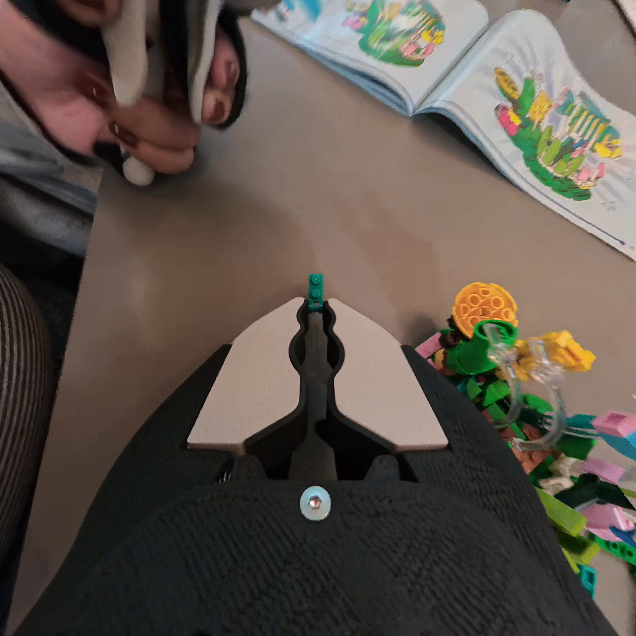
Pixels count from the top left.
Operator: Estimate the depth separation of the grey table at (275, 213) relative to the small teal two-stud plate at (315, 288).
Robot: 0.028 m
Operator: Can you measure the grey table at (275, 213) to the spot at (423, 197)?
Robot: 0.103 m
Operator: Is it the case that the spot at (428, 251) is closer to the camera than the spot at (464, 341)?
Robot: No
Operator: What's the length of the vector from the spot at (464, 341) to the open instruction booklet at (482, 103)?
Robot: 0.174 m
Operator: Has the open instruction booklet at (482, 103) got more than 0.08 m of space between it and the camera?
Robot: Yes
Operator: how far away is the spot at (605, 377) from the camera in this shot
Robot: 0.162 m
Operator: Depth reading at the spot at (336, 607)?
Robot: 0.039 m
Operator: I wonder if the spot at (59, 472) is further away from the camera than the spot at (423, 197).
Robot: No
